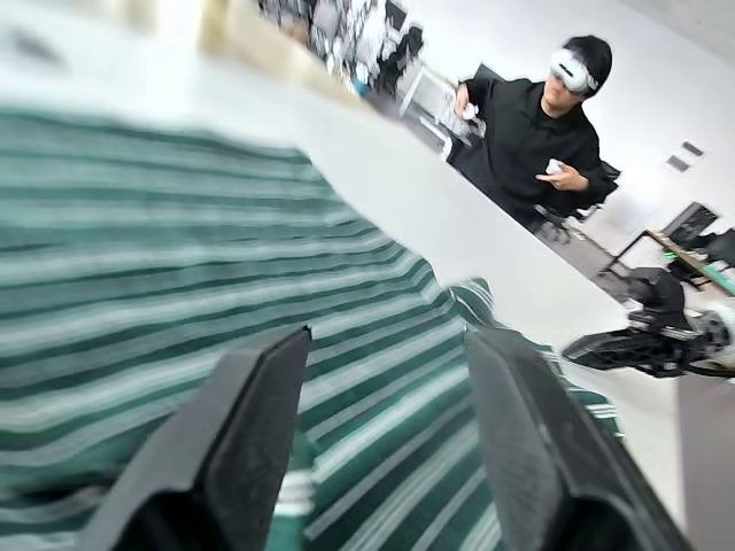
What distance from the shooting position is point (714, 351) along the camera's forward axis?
334mm

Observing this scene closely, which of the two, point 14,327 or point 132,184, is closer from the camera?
point 14,327

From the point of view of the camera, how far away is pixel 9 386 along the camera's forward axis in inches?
4.70

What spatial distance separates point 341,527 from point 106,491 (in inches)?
3.26

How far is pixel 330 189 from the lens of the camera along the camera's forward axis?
352mm

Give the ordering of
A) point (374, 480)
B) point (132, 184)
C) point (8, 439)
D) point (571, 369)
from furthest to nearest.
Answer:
point (571, 369)
point (132, 184)
point (374, 480)
point (8, 439)

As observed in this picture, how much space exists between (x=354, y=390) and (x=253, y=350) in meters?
0.121

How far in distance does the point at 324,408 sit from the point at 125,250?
130 millimetres

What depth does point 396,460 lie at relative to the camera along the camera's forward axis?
170mm

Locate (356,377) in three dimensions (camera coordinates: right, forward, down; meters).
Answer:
(-0.011, 0.197, 0.044)

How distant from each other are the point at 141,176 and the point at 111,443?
0.579 ft

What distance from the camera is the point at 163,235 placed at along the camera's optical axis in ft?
0.656

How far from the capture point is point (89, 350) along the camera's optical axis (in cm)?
13.9

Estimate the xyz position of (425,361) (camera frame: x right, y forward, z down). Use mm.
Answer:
(34, 235, 41)

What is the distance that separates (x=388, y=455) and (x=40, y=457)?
132mm

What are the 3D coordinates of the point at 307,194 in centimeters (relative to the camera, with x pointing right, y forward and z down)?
(-6.4, 32.2, -9.8)

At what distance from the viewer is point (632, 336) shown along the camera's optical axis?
0.346 meters

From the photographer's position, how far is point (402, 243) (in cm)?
37.1

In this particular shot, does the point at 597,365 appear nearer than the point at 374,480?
No

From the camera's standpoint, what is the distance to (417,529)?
0.152 meters

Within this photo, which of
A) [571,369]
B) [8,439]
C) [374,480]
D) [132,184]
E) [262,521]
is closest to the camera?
[262,521]

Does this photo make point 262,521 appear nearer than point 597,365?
Yes

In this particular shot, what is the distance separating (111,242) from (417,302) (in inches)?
7.87
